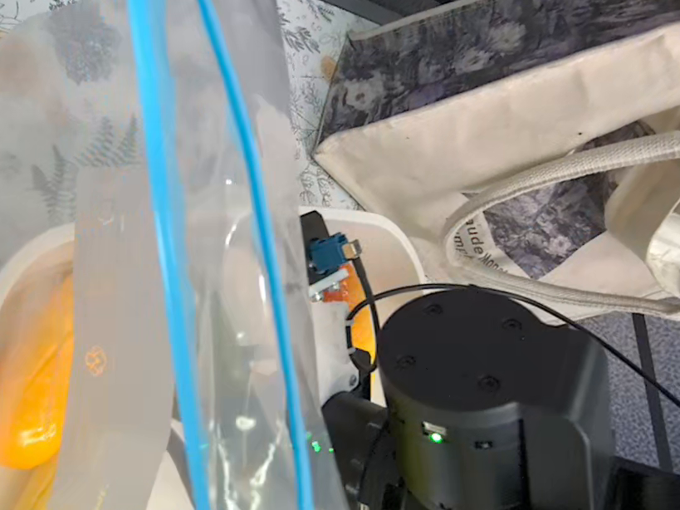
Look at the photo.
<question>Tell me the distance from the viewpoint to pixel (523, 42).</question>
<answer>~50.7 cm</answer>
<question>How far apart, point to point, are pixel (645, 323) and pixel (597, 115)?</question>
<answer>~42.1 cm</answer>
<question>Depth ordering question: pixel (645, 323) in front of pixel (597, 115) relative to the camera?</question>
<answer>no</answer>
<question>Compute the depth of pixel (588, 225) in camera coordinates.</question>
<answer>~59.6 cm</answer>
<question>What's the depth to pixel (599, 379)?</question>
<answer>~21.0 cm</answer>
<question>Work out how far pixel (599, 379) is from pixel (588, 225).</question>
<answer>~41.5 cm</answer>
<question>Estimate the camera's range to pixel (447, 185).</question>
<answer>~51.4 cm</answer>
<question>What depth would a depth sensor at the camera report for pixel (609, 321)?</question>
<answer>~80.7 cm</answer>
